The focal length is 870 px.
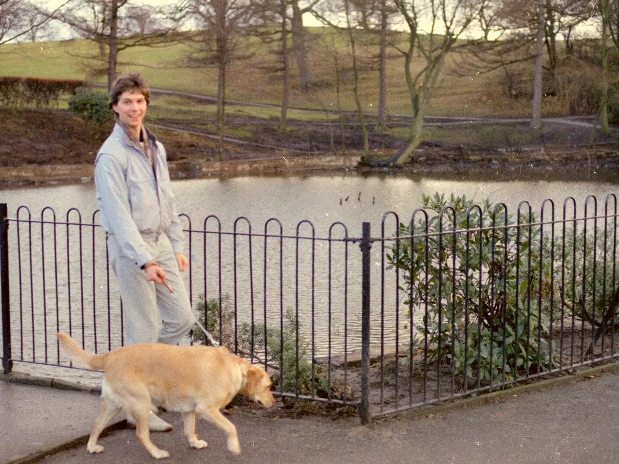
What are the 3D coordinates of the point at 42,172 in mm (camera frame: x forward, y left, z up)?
(26003, 8017, 1780)

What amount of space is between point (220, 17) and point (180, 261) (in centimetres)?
2796

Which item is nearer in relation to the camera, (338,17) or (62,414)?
(62,414)

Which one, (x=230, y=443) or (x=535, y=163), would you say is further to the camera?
(x=535, y=163)

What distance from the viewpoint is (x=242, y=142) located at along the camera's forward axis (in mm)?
38942

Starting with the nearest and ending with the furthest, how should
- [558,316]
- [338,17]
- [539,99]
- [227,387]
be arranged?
[227,387], [558,316], [338,17], [539,99]

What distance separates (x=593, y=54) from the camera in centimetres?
4571

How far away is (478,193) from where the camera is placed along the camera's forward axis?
25.9m

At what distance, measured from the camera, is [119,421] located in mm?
5372

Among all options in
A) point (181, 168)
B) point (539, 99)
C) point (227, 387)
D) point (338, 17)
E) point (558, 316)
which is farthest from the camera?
point (539, 99)

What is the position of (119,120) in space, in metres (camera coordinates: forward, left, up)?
(5.24, 1.15, 0.67)

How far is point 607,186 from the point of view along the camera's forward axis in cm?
2737

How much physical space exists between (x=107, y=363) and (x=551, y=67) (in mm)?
48916

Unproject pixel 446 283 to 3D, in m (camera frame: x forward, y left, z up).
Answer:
(6.28, -0.99, -0.37)

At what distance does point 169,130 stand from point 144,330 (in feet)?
113

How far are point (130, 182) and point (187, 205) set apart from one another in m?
15.8

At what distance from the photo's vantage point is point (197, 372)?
4.73 metres

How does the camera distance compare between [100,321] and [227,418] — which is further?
[100,321]

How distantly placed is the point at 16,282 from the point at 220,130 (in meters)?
25.9

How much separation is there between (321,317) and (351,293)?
5.60 feet

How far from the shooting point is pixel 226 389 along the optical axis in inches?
188

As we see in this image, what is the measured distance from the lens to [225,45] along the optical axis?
32.9 meters

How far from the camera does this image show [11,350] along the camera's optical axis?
21.1 ft
